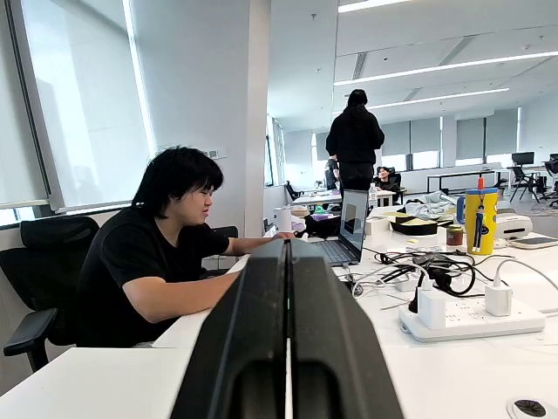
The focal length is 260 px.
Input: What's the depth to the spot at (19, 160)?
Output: It's about 57.1 inches away.
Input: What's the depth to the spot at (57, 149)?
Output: It's about 66.2 inches away.
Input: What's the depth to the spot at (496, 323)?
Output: It's about 17.5 inches away.
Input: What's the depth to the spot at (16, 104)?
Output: It's about 57.6 inches away.
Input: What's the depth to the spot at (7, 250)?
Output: It's about 44.9 inches away.
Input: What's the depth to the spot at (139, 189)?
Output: It's about 33.6 inches away.
